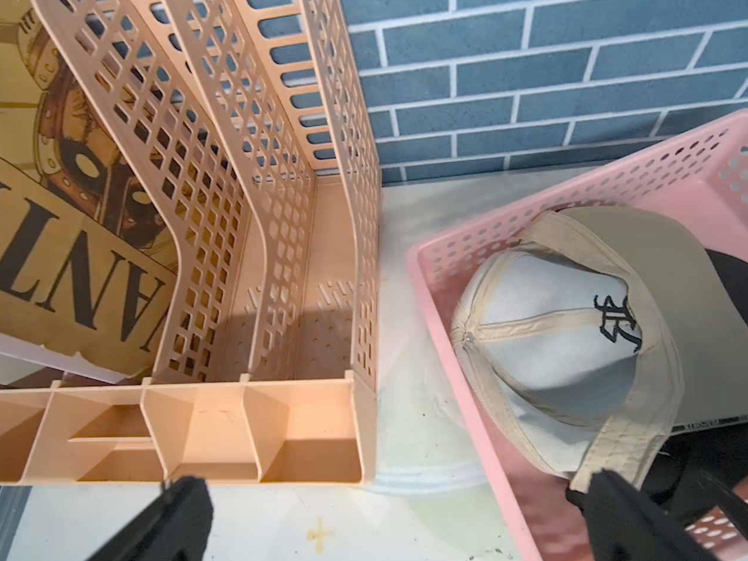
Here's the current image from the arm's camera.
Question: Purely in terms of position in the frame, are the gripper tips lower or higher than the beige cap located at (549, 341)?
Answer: lower

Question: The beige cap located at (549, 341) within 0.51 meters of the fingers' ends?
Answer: yes

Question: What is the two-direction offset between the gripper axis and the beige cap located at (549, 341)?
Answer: right 0.120 meters and down 0.110 meters

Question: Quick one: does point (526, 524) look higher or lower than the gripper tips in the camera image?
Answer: lower

